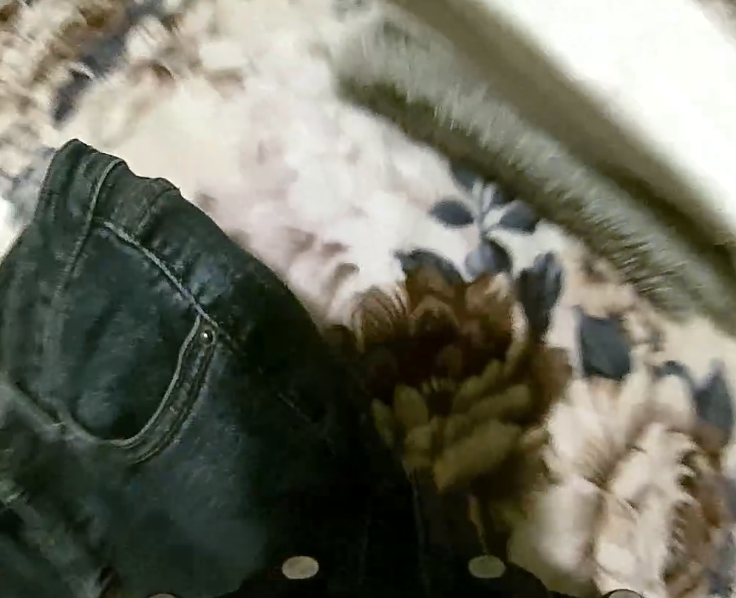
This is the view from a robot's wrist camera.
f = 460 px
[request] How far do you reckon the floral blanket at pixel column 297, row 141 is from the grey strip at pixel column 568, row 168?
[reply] about 0.173 m
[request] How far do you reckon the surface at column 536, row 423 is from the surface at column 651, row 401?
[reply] about 0.097 m
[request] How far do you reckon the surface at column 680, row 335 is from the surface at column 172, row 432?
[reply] about 0.333 m
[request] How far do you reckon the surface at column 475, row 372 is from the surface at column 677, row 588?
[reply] about 0.233 m
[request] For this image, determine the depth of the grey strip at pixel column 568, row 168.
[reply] about 0.257 m
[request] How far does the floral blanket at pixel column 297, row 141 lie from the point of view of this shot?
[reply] about 0.284 m
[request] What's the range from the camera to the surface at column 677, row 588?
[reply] about 0.221 m
